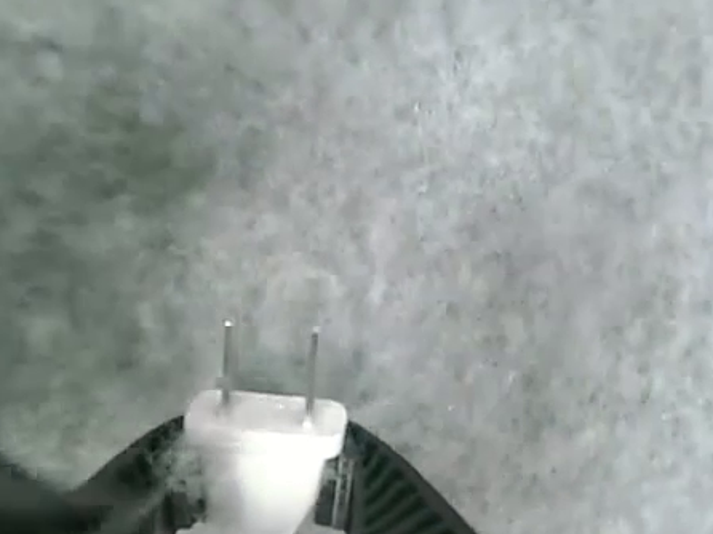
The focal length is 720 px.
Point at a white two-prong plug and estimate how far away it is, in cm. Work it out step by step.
Pixel: (266, 445)
Edge pixels: (186, 439), (319, 490)
Apparent span = √((319 - 186)² + (490 - 439)²) = 142 px
Real span ≈ 2.3 cm
Distance from the camera = focal length × real span / apparent span = 720 × 2.3 / 142 = 11.7 cm
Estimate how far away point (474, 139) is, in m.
0.183
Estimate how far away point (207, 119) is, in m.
0.169
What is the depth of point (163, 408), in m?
0.176
